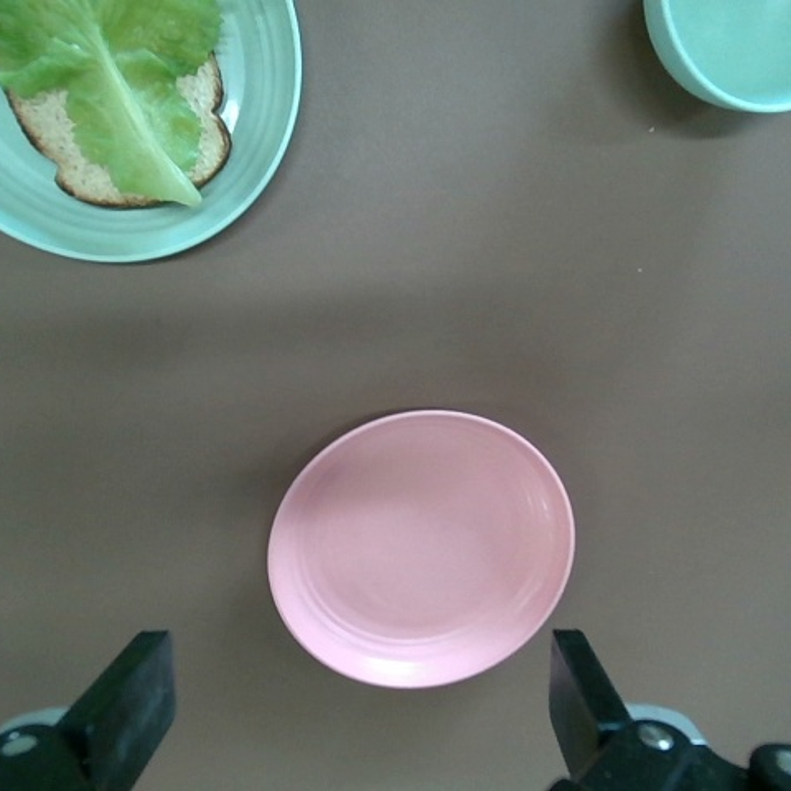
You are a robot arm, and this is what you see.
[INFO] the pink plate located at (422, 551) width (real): 7.8 inches.
